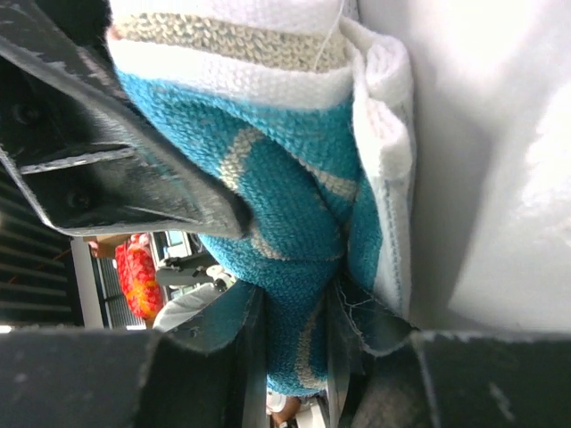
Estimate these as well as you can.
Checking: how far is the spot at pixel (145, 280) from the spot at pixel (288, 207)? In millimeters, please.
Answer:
Approximately 4447 mm.
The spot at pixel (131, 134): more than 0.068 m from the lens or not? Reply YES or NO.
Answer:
YES.
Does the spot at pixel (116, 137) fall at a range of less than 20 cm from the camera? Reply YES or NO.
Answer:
YES.
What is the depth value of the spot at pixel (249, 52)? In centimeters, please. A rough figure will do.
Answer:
Approximately 8 cm.
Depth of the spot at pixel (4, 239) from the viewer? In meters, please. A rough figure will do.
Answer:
Approximately 3.64 m.
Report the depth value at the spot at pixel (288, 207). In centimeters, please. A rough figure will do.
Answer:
Approximately 10 cm.
